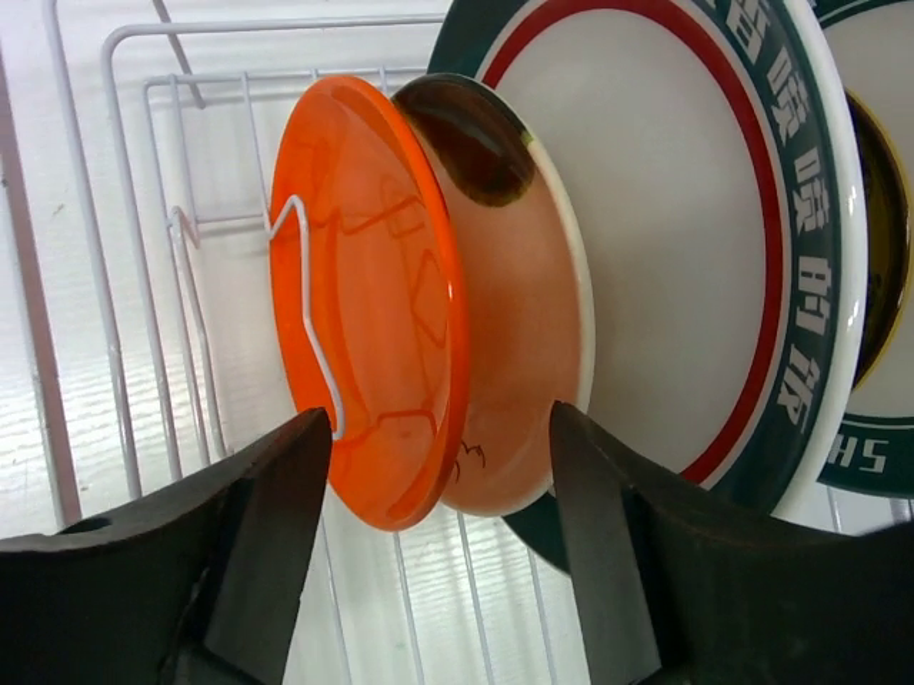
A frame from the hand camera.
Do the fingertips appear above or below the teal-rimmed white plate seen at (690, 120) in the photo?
The fingertips appear below the teal-rimmed white plate seen at (690, 120) in the photo.
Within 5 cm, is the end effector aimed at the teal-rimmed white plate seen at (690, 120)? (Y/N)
N
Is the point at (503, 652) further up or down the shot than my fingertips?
In the shot, the point at (503, 652) appears further down.
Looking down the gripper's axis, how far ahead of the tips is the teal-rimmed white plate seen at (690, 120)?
1.7 in forward.
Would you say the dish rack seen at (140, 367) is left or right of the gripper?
The dish rack seen at (140, 367)? left.
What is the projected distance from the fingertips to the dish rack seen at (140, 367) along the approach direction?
Roughly 2.8 in ahead of the tips.
